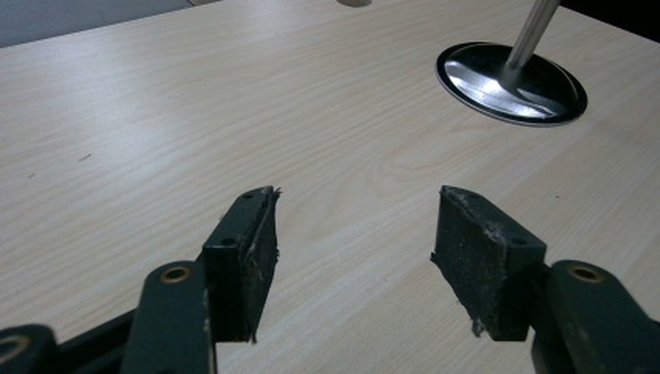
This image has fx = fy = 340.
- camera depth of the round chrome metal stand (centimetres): 32
